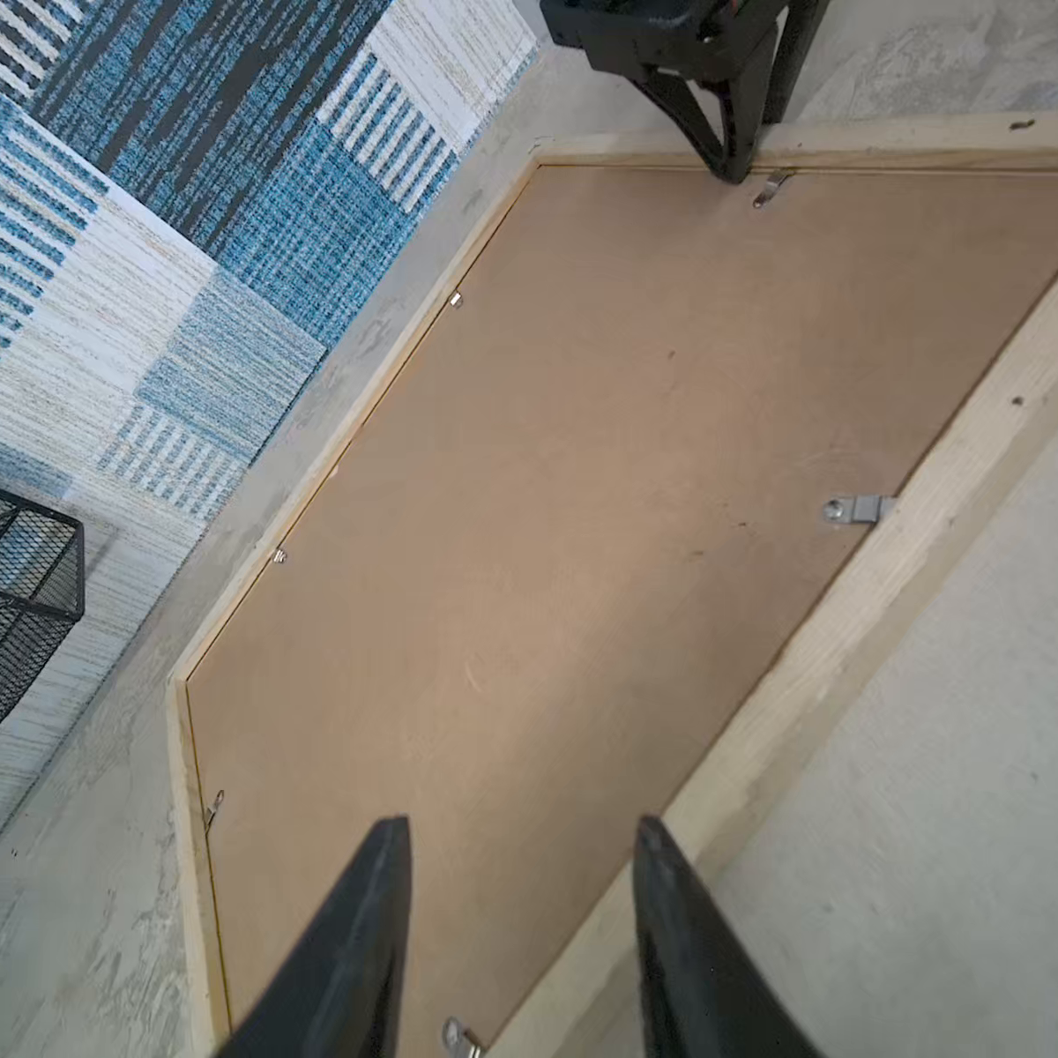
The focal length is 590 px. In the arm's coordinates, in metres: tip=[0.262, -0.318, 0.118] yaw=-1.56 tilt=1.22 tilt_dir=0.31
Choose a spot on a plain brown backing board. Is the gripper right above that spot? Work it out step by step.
Plain brown backing board: at (616, 503)
Spot straight below the gripper: (746, 907)
Offset right in the image ≈ -0.016 m
Offset up in the image ≈ 0.129 m
Image right, in the arm's axes = (cos(yaw), sin(yaw)) = (cos(-1.56), sin(-1.56)) = (0.011, -1.000)
Image up, in the arm's axes = (-sin(yaw), cos(yaw)) = (1.000, 0.011)
Move = offset right * image right + offset up * image up = -0.016 * (0.011, -1.000) + 0.129 * (1.000, 0.011) = (0.129, 0.017) m
Target = tip + move = (0.262, -0.318) + (0.129, 0.017) = (0.391, -0.301) m
Length of the move = sqrt(0.129^2 + 0.017^2) = 0.130 m
Lined up (within 0.02 m)? 0.130 >= 0.02, so no
